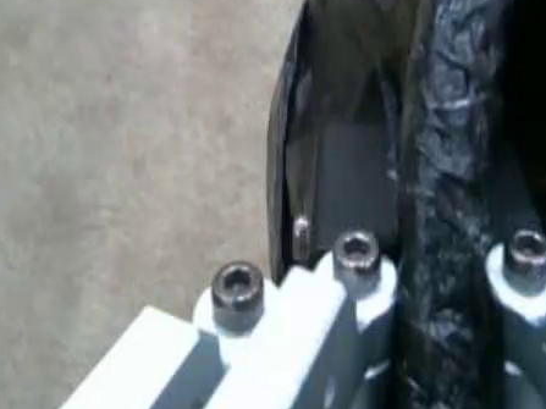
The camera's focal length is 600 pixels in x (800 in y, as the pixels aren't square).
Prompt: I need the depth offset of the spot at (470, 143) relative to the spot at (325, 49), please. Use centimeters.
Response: Approx. -5.1 cm

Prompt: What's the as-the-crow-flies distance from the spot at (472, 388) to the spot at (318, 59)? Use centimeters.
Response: Approx. 7.6 cm

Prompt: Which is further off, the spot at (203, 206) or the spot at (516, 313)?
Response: The spot at (203, 206)

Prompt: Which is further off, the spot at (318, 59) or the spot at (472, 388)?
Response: The spot at (318, 59)

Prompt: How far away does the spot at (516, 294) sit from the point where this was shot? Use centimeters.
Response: Approx. 8.4 cm

